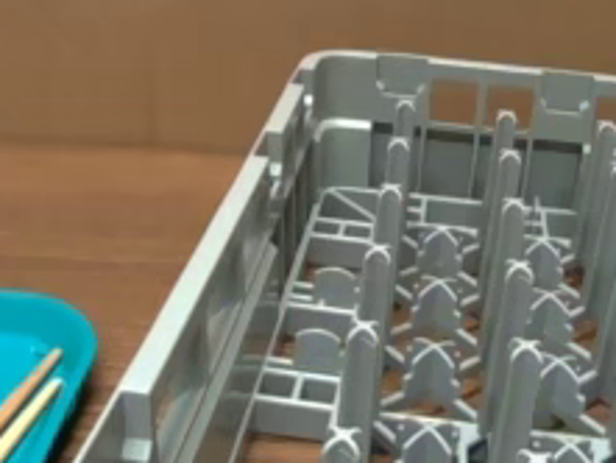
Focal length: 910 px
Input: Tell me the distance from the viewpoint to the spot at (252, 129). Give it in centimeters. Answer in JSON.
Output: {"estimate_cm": 61.7}
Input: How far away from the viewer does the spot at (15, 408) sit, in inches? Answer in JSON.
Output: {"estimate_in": 15.0}
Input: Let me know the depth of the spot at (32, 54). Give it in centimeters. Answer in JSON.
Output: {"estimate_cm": 60.7}
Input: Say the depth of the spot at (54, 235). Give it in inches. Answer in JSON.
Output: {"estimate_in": 20.7}
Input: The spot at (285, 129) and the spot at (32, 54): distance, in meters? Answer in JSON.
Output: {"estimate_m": 0.267}
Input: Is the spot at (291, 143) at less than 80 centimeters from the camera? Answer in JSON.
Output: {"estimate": true}
